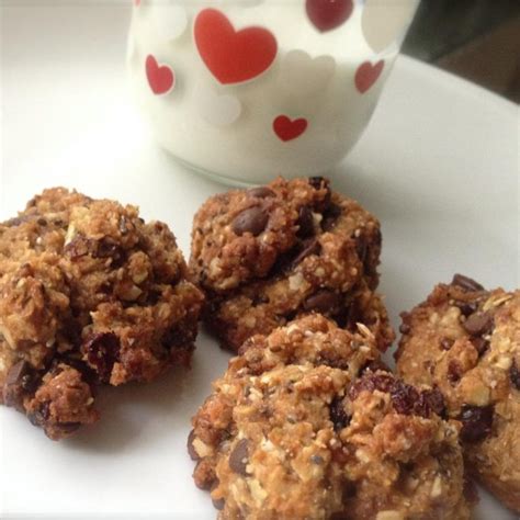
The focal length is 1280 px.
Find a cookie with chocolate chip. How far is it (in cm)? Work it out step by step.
Position in the image: (286, 259)
Endpoints: (192, 252), (376, 266)
Span in the image = √((376 - 192)² + (266 - 252)²) = 185 px
True span ≈ 4.8 cm
Depth = focal length × true span / span in the image = 1280 × 4.8 / 185 = 33.2 cm
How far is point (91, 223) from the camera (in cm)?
31.4
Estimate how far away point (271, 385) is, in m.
0.292
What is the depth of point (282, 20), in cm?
35.2
